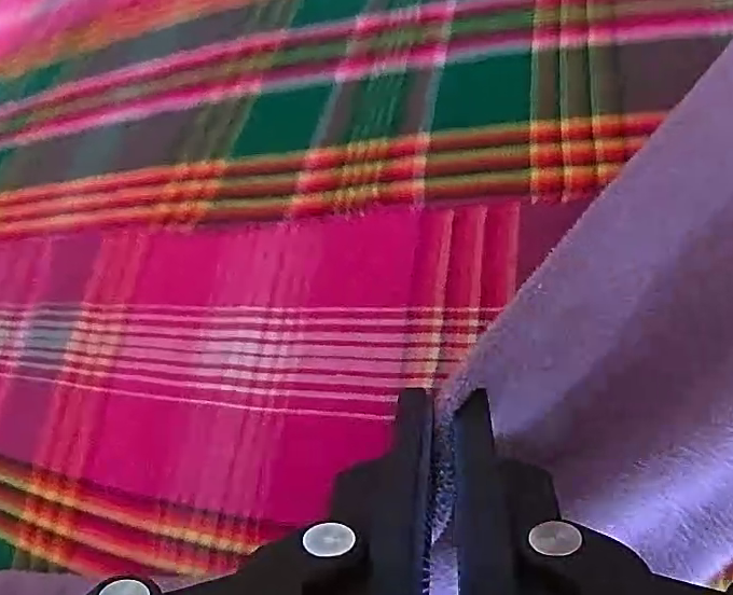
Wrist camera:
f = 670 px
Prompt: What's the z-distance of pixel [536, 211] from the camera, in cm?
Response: 19.1 cm

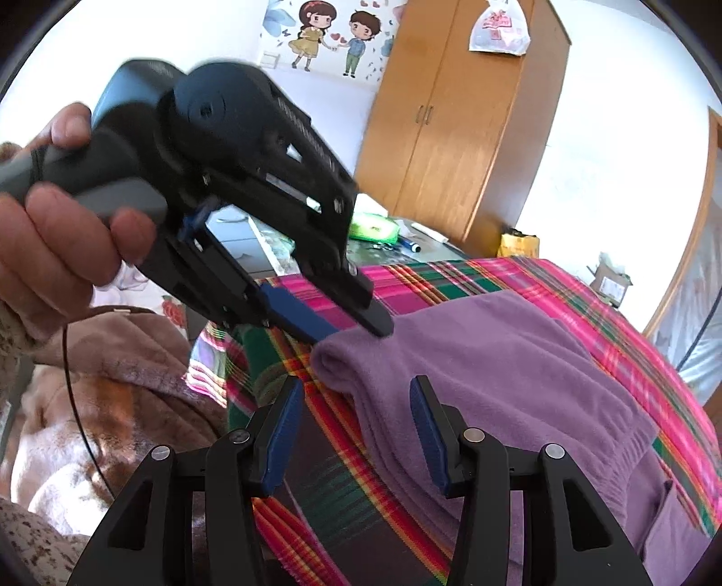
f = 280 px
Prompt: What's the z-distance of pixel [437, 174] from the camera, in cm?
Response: 111.3 cm

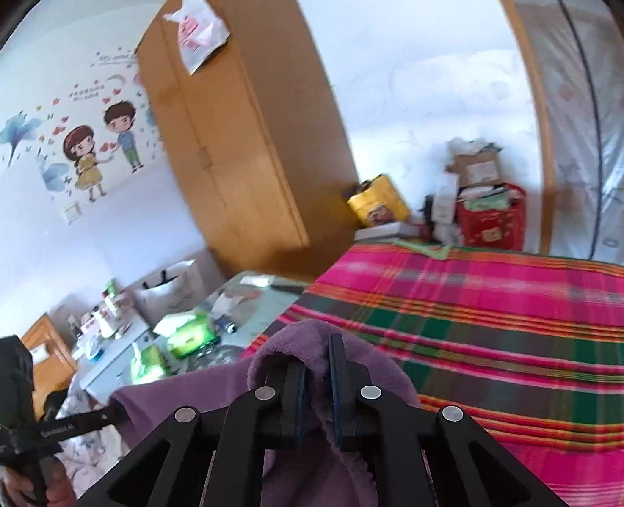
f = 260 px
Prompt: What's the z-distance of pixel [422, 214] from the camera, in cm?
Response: 124.6 cm

